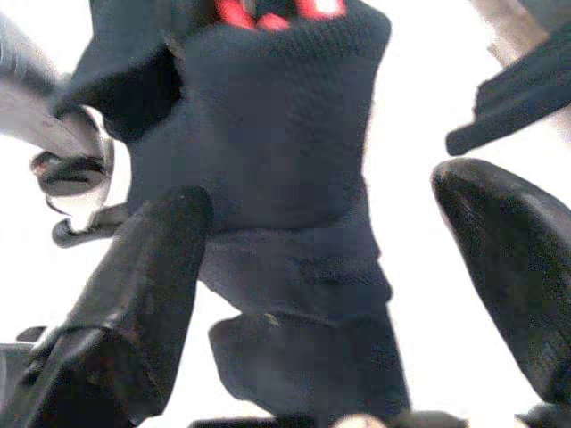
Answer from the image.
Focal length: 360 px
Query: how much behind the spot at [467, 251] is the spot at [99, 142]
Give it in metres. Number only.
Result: 0.285
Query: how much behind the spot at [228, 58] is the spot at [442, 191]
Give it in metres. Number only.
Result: 0.021
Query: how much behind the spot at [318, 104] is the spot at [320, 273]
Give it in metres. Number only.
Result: 0.030
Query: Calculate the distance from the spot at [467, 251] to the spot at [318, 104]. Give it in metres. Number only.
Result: 0.052
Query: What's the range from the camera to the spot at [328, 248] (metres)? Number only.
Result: 0.100
